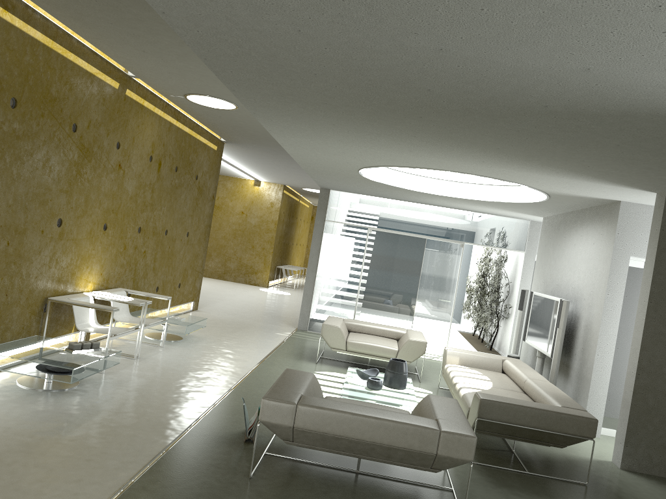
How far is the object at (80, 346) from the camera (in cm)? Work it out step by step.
Edges: (66, 347), (99, 347)
Actual size ≈ 31.6 cm
Size in the image = 99 − 66 = 33 px
Focal length ≈ 580 px
Distance from the camera = focal length × actual size ÷ size in the image = 580 × 31.6 ÷ 33 = 555.4 cm
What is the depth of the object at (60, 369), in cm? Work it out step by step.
Edges: (45, 367), (72, 371)
Actual size ≈ 24.2 cm
Size in the image = √((72 − 45)² + (371 − 367)²) = 27 px
Distance from the camera = focal length × actual size ÷ size in the image = 580 × 24.2 ÷ 27 = 519.9 cm
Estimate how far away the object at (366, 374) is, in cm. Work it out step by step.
Edges: (356, 373), (378, 372)
Actual size ≈ 25.5 cm
Size in the image = √((378 − 356)² + (373 − 372)²) = 22 px
Distance from the camera = focal length × actual size ÷ size in the image = 580 × 25.5 ÷ 22 = 672.3 cm
